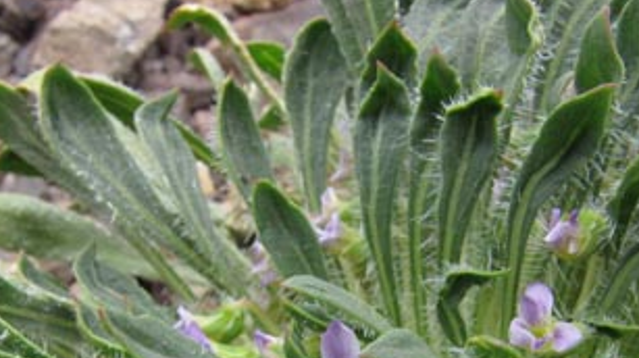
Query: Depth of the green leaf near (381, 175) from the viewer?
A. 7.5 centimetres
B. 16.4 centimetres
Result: B
